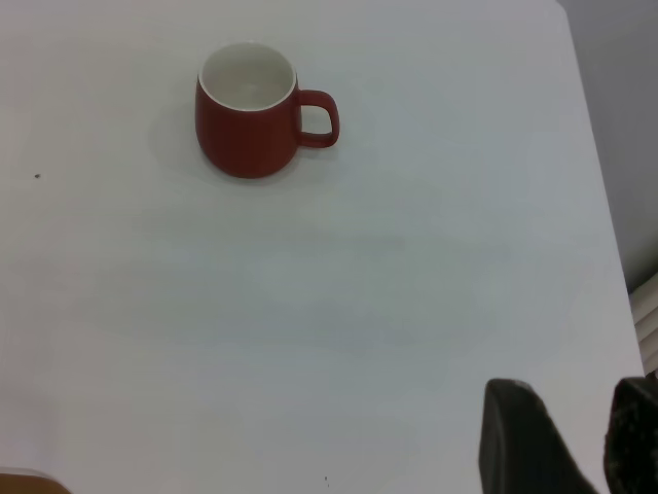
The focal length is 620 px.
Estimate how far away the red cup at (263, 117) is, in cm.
53.1
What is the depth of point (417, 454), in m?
0.455
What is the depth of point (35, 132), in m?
0.571
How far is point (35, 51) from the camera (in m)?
0.619
